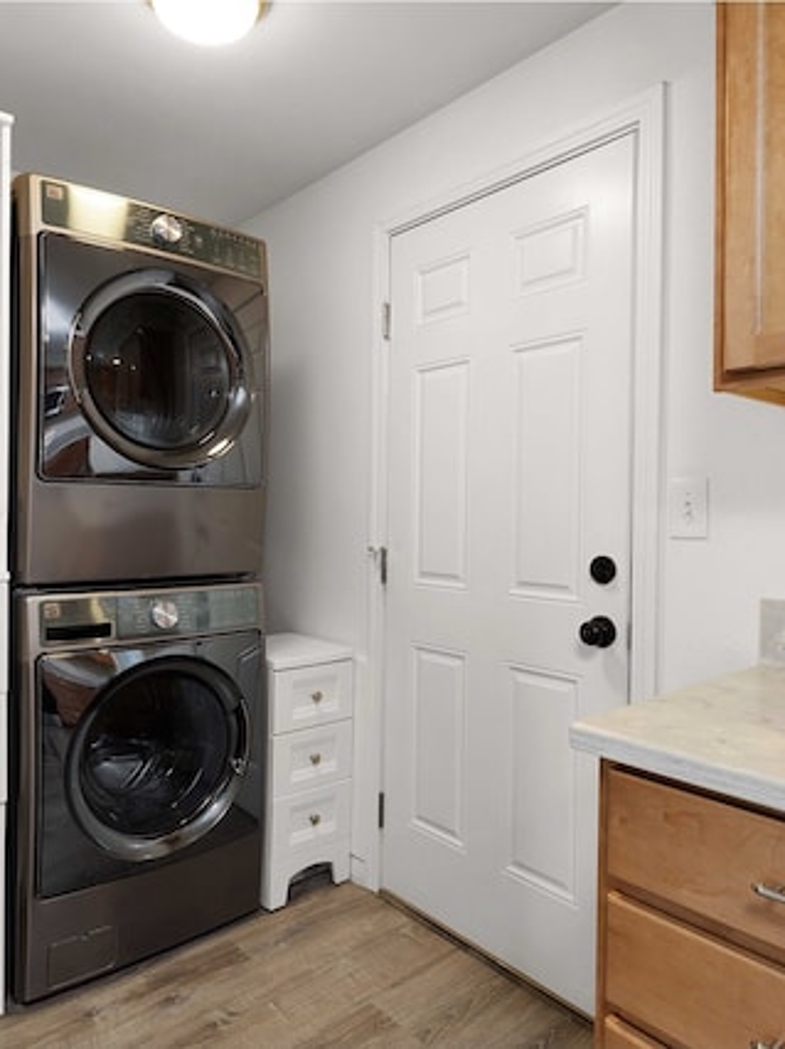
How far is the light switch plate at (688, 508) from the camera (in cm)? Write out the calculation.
Endpoints: (688, 476), (688, 540)
True span ~ 13.9 cm
Span in the image = 540 - 476 = 64 px
Focal length ~ 720 px
Distance from the camera = focal length * true span / span in the image = 720 * 13.9 / 64 = 156.4 cm
